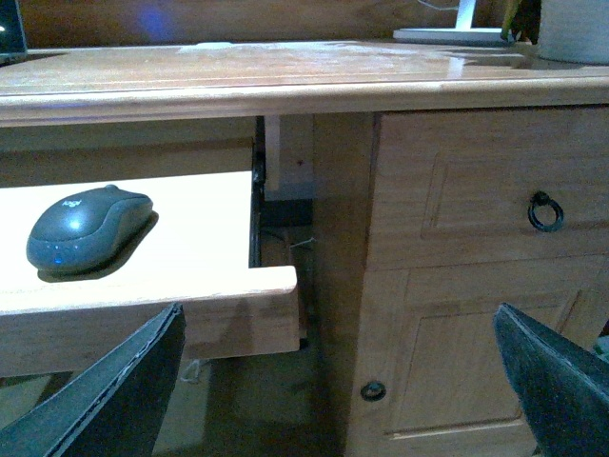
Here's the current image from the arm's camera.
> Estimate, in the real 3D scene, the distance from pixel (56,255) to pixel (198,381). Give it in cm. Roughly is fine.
Around 87cm
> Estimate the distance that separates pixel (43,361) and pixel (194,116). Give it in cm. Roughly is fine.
Around 24cm
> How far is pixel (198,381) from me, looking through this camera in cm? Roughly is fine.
Around 99cm
